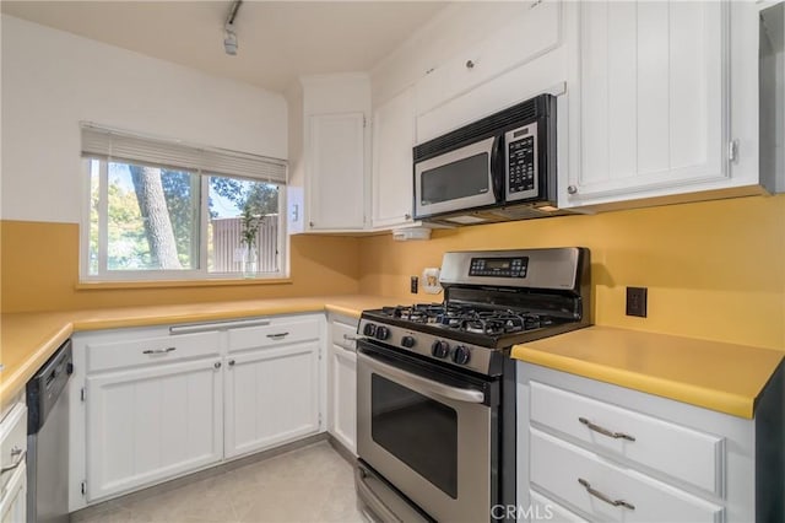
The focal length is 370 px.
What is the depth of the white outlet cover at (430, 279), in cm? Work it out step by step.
Opposite edges: (430, 267), (430, 294)
Actual size ≈ 16.9 cm
Size in pixels = 294 - 267 = 27 px
Depth = focal length · actual size / size in pixels = 370 · 16.9 / 27 = 231.6 cm
